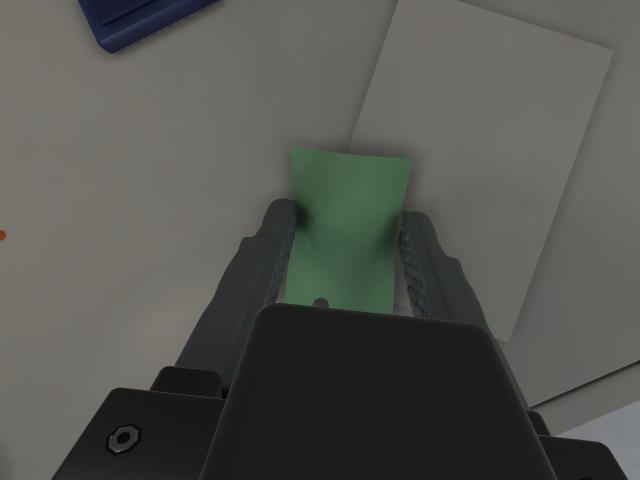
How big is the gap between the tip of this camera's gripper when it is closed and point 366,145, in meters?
0.04

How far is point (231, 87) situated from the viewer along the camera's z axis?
0.623 feet

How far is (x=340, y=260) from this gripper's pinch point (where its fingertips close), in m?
0.02

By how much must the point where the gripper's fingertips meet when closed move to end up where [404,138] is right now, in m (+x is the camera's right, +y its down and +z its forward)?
(0.029, -0.042, 0.017)

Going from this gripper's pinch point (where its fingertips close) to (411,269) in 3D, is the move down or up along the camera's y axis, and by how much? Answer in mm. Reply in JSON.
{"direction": "down", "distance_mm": 18}

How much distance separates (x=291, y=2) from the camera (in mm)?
188

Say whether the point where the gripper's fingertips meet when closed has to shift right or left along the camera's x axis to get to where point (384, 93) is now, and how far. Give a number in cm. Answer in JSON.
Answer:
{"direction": "right", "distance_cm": 1.9}

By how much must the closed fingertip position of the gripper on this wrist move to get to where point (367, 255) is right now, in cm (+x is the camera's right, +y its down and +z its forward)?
(0.7, 1.4, -0.9)

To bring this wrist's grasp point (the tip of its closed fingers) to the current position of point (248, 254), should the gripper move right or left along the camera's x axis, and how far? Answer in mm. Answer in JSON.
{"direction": "left", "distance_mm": 35}

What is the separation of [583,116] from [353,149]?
0.11 meters

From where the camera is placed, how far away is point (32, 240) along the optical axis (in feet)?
0.64

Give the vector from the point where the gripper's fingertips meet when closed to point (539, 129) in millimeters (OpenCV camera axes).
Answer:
(93, -45, 15)

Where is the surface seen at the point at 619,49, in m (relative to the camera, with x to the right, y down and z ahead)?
(0.144, -0.091, 0.182)

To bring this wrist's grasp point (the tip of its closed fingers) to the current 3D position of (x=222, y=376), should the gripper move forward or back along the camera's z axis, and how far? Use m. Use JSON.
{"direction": "back", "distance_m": 0.089}

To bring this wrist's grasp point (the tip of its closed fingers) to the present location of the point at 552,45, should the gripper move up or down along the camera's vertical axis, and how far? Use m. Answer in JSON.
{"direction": "up", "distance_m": 0.085}

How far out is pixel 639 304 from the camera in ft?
0.61

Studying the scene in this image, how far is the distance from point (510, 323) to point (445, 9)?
6.11 inches

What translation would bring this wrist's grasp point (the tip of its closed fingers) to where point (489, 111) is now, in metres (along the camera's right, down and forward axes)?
(0.069, -0.054, 0.015)

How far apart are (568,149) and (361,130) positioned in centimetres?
10.0

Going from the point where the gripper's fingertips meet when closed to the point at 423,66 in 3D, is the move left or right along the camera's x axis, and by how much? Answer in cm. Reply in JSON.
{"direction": "right", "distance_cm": 3.8}
